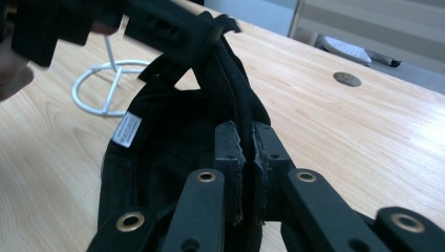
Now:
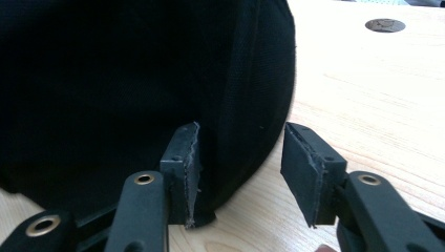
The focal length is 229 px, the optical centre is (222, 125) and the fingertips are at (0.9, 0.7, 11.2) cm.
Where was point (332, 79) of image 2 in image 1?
[302, 116]
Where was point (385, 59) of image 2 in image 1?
[343, 107]
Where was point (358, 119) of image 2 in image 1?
[317, 152]
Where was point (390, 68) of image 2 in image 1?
[346, 116]
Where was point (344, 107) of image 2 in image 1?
[308, 141]
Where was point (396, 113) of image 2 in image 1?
[344, 153]
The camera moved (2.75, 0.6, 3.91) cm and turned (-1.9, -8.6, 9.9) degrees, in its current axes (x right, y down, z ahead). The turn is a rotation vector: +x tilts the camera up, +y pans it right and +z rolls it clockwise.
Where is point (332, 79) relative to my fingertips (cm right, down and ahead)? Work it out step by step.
Same point in image 1: (302, 116)
Lens distortion: small
With the camera's turn undone = (302, 116) rotated by (1.9, 8.6, -9.9) degrees = (339, 90)
Disparity in y = 90 - 79 = 11 px
Pixels from centre = 90 - 125 = -35 px
Depth = (focal length * move down - pixels from centre * move ahead) / disparity = (229 * 0.6 - (-35) * 3.91) / 11 = (137.4 - (-136.85)) / 11 = 274.25 / 11 = 24.9 cm
Right of the camera ~ 12.1 cm
Down from the camera ~ -5.1 cm
From the fingertips = (right, down, depth) - fingertips = (12.1, -5.1, 24.9) - (0.9, 0.7, 11.2) = (11.2, -5.8, 13.7) cm
Would the fingertips close on that exact spot? no
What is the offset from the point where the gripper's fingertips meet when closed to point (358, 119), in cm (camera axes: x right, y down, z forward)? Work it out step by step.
Same point in image 1: (317, 152)
Lens distortion: small
With the camera's turn undone = (317, 152) rotated by (1.9, 8.6, -9.9) degrees = (363, 125)
Disparity in y = 125 - 119 = 6 px, too small to triangulate
Estimated depth ~ 20.9 cm
Right of the camera ~ 12.6 cm
Down from the camera ~ -0.6 cm
From the fingertips = (right, down, depth) - fingertips = (12.6, -0.6, 20.9) - (0.9, 0.7, 11.2) = (11.7, -1.3, 9.7) cm
Would the fingertips close on that exact spot? no
